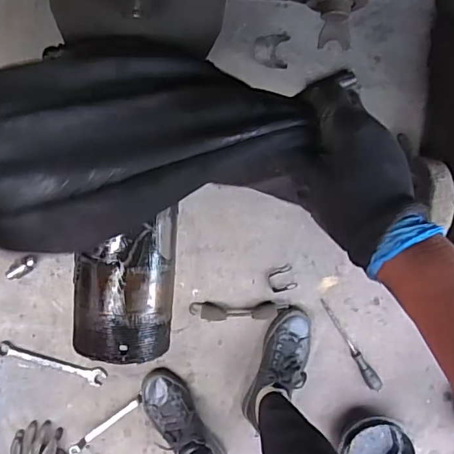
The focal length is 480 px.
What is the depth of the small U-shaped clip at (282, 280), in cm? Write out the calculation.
Edges: (268, 283), (293, 274)
Actual size across the view ≈ 5.6 cm
Size in pixels = √((293 - 268)² + (283 - 274)²) = 27 px
Distance = focal length × actual size / size in pixels = 480 × 5.6 / 27 = 99.6 cm
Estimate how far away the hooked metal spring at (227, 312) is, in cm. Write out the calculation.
Edges: (188, 308), (288, 307)
Actual size across the view ≈ 20.9 cm
Size in pixels = √((288 - 188)² + (308 - 307)²) = 100 px
Distance = focal length × actual size / size in pixels = 480 × 20.9 / 100 = 100.3 cm
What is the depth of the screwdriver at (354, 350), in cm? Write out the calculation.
Edges: (320, 300), (379, 390)
Actual size across the view ≈ 23.5 cm
Size in pixels = √((379 - 320)² + (390 - 300)²) = 108 px
Distance = focal length × actual size / size in pixels = 480 × 23.5 / 108 = 104.4 cm
